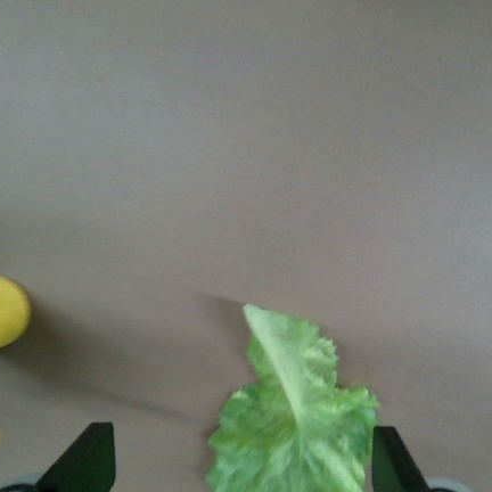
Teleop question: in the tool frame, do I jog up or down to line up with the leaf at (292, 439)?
Down.
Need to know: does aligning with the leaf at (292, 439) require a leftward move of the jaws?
Nope.
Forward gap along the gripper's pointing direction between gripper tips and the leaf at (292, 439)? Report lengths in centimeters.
Roughly 11.2 cm.
